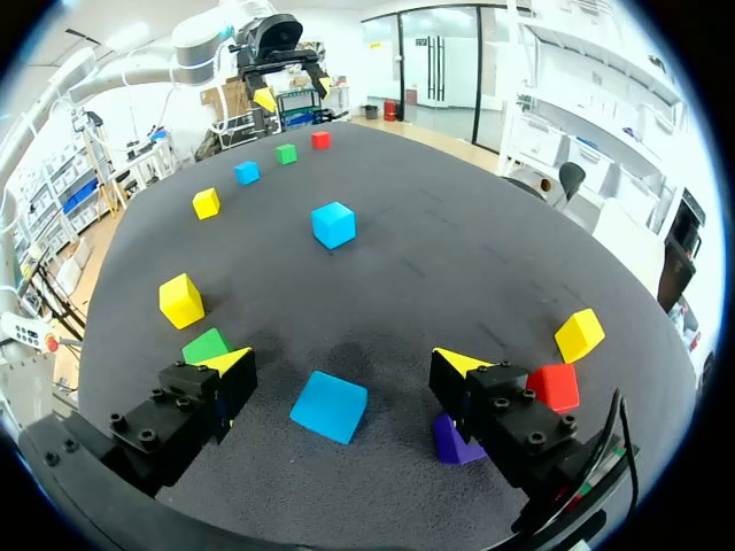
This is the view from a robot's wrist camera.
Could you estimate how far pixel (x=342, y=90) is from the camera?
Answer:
3705 mm
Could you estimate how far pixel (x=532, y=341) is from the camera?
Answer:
144 mm
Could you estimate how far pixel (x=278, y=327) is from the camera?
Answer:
171 mm
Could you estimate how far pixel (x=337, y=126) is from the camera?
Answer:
616 mm
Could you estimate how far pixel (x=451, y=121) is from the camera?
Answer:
3120 mm
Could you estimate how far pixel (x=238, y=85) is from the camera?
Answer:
2586 mm
